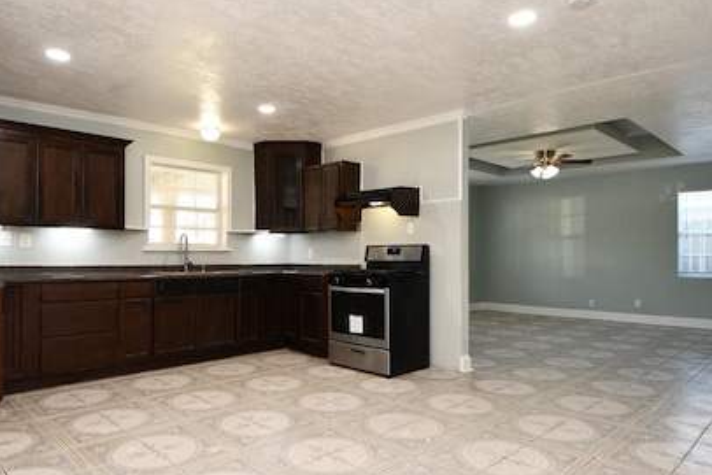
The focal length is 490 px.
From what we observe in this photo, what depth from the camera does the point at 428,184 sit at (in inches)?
197

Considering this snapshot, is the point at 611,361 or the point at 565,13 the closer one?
the point at 565,13

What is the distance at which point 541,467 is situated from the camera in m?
2.55

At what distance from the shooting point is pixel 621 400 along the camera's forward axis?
381cm

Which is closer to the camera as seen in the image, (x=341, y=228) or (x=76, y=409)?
(x=76, y=409)

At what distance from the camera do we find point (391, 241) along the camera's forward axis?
534 cm

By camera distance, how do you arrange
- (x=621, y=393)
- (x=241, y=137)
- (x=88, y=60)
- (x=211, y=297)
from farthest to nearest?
(x=241, y=137), (x=211, y=297), (x=621, y=393), (x=88, y=60)

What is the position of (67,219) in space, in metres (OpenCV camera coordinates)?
(-2.67, -0.16, 4.32)

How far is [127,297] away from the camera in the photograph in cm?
421

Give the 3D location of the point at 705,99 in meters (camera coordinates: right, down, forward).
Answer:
(3.04, -1.21, 4.54)

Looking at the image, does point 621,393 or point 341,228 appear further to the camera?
point 341,228

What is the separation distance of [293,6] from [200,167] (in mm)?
3205

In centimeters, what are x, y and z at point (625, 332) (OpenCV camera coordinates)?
(378, 135, 718)

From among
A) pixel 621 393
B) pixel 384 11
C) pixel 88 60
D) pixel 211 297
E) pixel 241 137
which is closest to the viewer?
pixel 384 11

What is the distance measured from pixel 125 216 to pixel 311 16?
10.2 ft

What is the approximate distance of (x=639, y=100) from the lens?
4.57m

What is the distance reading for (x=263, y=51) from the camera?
3.30 meters

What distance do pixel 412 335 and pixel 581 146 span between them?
390 cm

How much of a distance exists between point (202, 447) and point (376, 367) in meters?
2.05

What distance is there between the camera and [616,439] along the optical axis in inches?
118

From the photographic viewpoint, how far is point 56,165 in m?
4.27

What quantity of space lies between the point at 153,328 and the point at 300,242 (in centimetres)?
233

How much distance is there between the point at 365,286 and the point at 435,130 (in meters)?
1.75
